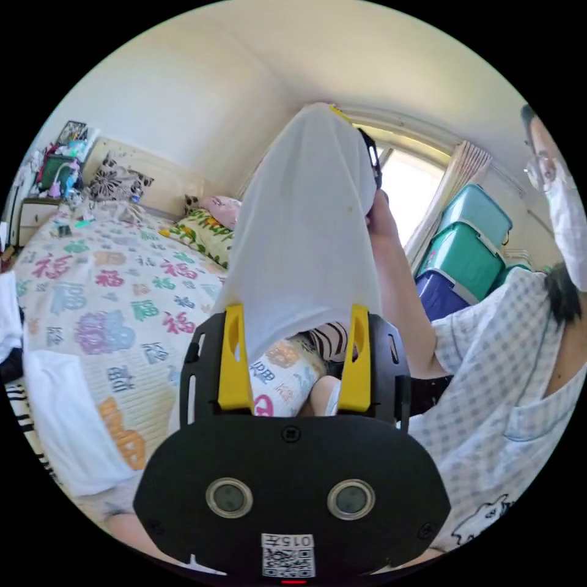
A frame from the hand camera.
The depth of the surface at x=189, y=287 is 89.4 centimetres.
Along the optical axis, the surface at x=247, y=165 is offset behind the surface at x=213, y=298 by 124.4 centimetres.
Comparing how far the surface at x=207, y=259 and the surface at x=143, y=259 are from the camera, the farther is the surface at x=207, y=259.
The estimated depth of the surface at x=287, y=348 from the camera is 97.1 centimetres.
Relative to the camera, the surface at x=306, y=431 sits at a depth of 4.7 centimetres.
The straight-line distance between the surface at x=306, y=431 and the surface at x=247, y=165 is 310.3 centimetres.
